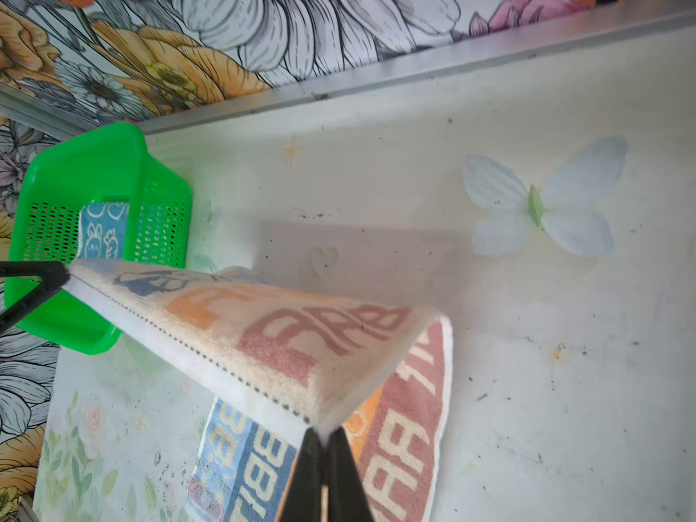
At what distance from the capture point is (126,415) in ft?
1.378

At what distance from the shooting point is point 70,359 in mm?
516

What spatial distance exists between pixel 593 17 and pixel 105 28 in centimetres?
49.3

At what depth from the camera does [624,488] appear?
0.195 meters

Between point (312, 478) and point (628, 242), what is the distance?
0.253 m

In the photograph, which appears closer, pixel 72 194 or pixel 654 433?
pixel 654 433

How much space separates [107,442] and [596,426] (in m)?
0.628

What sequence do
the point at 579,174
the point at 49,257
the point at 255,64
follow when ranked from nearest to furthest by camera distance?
1. the point at 579,174
2. the point at 255,64
3. the point at 49,257

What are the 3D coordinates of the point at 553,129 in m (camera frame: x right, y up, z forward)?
(0.156, 0.093, 0.243)

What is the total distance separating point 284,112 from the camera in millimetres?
365

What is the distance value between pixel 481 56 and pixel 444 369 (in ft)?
0.855

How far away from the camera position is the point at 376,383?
0.108 metres

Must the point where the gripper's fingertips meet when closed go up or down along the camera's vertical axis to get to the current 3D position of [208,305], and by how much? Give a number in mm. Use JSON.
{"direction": "up", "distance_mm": 33}

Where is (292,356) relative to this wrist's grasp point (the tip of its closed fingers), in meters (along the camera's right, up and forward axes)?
(-0.013, 0.021, 0.017)

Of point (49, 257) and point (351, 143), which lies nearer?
point (351, 143)

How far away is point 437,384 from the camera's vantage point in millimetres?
240

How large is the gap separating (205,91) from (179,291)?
0.387 m

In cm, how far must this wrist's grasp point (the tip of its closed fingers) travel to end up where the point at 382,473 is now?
20.0

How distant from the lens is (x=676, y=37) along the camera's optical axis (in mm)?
223

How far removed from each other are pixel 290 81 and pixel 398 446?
41.1 cm

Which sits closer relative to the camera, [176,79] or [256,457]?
[256,457]

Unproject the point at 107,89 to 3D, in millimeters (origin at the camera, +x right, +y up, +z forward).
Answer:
(-392, 260, 461)

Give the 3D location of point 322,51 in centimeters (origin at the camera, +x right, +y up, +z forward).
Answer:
(-3.1, 21.6, 33.5)

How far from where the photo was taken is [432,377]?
0.789 ft

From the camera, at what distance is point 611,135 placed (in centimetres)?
22.8

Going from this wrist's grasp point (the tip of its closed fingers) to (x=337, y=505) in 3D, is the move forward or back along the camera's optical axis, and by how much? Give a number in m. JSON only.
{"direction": "back", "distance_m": 0.030}

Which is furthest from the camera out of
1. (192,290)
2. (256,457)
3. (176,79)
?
(176,79)
